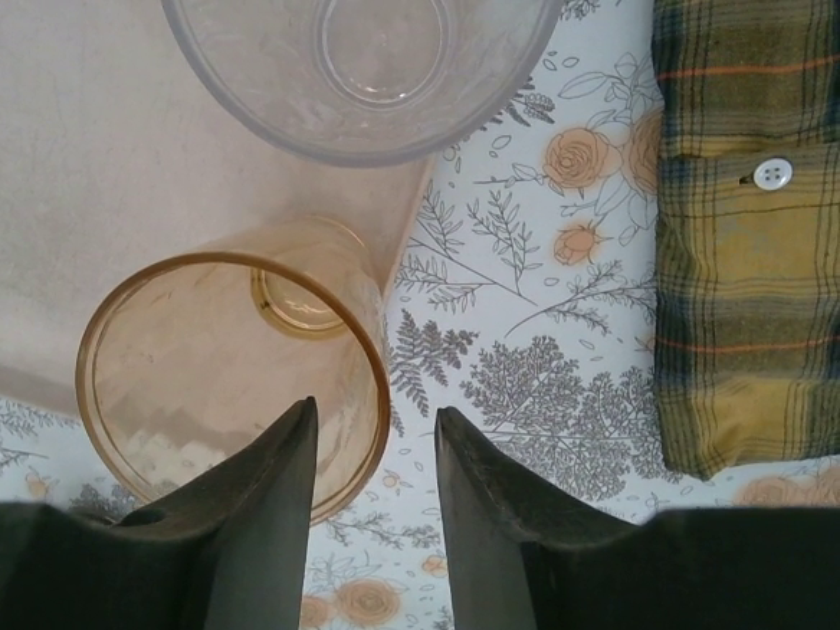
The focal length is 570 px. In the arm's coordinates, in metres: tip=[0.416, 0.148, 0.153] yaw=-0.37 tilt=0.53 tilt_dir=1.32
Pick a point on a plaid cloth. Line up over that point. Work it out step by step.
Plaid cloth: at (748, 68)
Spot straight below the gripper: (375, 415)
Gap right in the image ≈ 0.132 m
Gap up in the image ≈ 0.095 m
Image right, in the arm's axes = (cos(yaw), sin(yaw)) = (cos(-0.37), sin(-0.37)) = (0.932, -0.362)
Image up, in the arm's axes = (-sin(yaw), cos(yaw)) = (0.362, 0.932)
Move = gap right × image right + gap up × image up = 0.132 × (0.932, -0.362) + 0.095 × (0.362, 0.932) = (0.157, 0.041) m
Goal = tip + move = (0.416, 0.148) + (0.157, 0.041) = (0.573, 0.189) m
Length of the move = √(0.157² + 0.041²) = 0.162 m
Lined up to begin with (within 0.02 m)? 0.162 ≥ 0.02, so no
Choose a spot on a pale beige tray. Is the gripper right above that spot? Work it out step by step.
Pale beige tray: at (84, 161)
Spot straight below the gripper: (375, 415)
Gap right in the image ≈ -0.148 m
Gap up in the image ≈ 0.060 m
Image right, in the arm's axes = (cos(yaw), sin(yaw)) = (cos(-0.37), sin(-0.37)) = (0.932, -0.362)
Image up, in the arm's axes = (-sin(yaw), cos(yaw)) = (0.362, 0.932)
Move = gap right × image right + gap up × image up = -0.148 × (0.932, -0.362) + 0.060 × (0.362, 0.932) = (-0.116, 0.109) m
Goal = tip + move = (0.416, 0.148) + (-0.116, 0.109) = (0.300, 0.257) m
Length of the move = √((-0.116)² + 0.109²) = 0.159 m
Lined up (within 0.02 m)? 0.159 ≥ 0.02, so no
